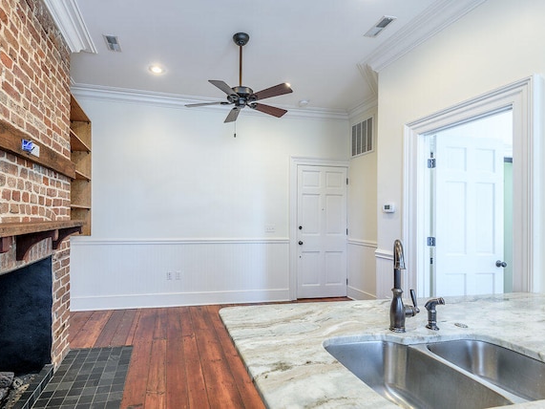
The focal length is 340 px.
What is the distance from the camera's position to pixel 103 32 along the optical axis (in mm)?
2918

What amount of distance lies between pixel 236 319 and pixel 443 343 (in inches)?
30.4

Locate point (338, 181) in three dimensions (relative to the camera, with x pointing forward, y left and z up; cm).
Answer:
(511, -99, 35)

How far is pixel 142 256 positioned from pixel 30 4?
3013mm

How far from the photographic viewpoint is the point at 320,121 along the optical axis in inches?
199

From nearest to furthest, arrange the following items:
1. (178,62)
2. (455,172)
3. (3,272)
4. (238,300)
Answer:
(3,272) < (455,172) < (178,62) < (238,300)

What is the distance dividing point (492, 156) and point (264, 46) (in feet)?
7.53

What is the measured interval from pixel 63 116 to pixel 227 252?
2.63m

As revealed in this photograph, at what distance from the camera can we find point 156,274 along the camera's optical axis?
440 cm

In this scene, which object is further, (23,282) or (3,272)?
(23,282)

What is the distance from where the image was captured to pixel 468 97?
246cm

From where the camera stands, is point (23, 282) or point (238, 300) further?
point (238, 300)

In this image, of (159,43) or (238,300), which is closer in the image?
(159,43)

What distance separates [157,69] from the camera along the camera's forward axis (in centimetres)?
366

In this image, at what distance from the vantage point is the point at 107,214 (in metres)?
4.26

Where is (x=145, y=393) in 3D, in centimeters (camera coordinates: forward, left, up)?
(234, 90, -133)

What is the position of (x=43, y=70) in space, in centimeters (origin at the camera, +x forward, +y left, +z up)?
(230, 161, 94)

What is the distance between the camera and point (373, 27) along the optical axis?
9.50ft

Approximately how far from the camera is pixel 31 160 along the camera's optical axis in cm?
195

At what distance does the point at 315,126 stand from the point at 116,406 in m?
4.15

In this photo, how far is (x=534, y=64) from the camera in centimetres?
205

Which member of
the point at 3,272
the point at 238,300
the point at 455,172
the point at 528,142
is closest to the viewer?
the point at 3,272

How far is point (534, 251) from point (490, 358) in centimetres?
111
